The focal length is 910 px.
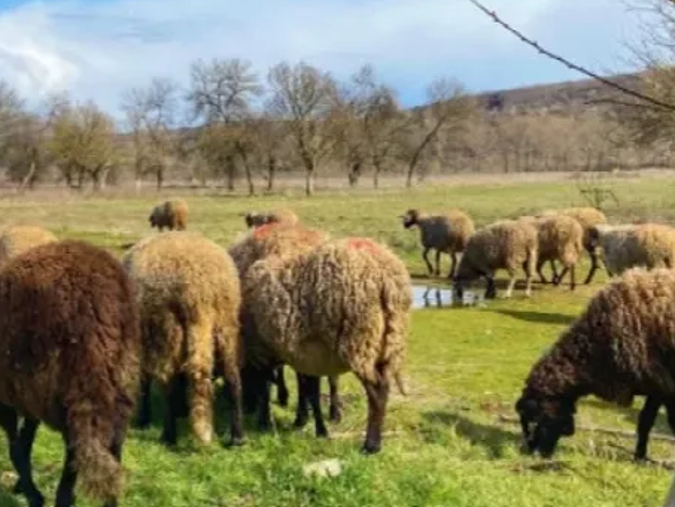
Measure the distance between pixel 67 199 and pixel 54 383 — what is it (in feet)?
196

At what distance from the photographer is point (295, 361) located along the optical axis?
928cm

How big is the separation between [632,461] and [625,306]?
161cm

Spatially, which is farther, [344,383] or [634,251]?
[634,251]

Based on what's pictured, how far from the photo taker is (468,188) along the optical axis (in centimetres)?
6835

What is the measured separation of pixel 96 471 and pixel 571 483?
4228 millimetres

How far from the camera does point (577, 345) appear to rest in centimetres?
990

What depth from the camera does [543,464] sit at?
28.7ft

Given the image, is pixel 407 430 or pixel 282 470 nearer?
pixel 282 470

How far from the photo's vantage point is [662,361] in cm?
940

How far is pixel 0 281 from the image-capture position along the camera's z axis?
21.7 feet

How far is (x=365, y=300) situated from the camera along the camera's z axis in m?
8.83

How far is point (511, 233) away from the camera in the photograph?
24154 mm

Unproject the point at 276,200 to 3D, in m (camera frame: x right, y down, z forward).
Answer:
(-4.21, -3.62, 62.19)

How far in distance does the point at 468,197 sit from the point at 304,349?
49.0m

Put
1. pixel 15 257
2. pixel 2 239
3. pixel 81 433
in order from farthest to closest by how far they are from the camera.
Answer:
1. pixel 2 239
2. pixel 15 257
3. pixel 81 433

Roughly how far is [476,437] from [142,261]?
159 inches

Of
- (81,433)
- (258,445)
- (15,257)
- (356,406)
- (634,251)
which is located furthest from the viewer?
(634,251)

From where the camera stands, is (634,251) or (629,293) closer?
(629,293)

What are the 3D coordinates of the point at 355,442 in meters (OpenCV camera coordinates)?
(0.17, 1.85, 8.85)

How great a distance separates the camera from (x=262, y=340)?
9470 mm

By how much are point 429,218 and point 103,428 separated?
81.9 feet

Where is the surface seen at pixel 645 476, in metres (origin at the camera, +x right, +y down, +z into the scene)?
(2.79, 2.02, 8.31)
